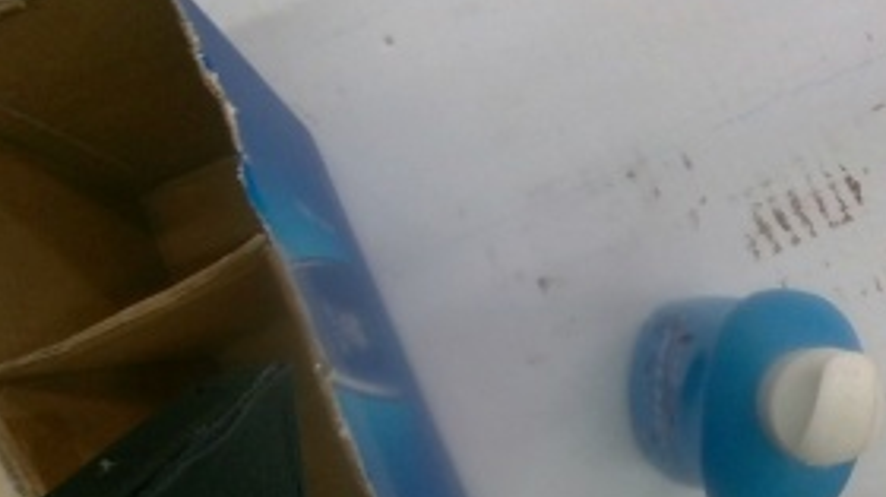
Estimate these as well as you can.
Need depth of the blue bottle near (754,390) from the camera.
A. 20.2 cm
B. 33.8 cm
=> A.
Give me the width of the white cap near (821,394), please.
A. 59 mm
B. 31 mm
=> B.
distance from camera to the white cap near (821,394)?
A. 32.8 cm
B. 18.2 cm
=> B.
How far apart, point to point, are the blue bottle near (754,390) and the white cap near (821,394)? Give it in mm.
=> 23 mm
